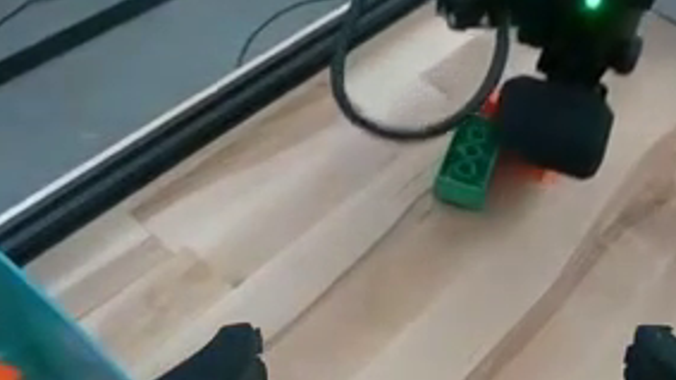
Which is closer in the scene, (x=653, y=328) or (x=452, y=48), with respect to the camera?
(x=653, y=328)

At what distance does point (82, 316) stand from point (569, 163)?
0.278m

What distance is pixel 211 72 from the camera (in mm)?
1777

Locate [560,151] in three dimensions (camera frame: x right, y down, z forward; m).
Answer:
(0.114, -0.019, 0.392)

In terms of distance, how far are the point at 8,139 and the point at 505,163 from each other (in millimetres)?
1357

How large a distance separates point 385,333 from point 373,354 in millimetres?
16

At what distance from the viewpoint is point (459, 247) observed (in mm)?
476

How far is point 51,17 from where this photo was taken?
1.871 m

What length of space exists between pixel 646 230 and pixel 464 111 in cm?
14.4

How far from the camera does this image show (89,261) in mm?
459

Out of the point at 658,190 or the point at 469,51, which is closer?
the point at 658,190

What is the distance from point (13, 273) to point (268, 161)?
7.64 inches

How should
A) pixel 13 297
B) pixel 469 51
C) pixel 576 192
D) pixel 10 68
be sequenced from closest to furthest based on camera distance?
pixel 13 297 < pixel 576 192 < pixel 469 51 < pixel 10 68

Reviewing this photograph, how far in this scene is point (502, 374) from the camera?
0.423 meters

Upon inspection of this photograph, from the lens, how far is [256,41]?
6.078 feet

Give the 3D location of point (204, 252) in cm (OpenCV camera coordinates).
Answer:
(-8.0, 3.8, 46.7)

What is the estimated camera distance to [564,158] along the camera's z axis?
39.3 cm

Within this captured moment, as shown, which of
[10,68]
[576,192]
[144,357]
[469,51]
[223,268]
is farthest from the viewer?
[10,68]

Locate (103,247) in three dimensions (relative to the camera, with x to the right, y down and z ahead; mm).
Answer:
(-138, 35, 466)

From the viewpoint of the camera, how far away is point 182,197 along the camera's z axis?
49.2 cm

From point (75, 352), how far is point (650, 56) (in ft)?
1.560

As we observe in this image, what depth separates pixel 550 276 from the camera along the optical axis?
1.528ft

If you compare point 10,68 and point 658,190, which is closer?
point 658,190
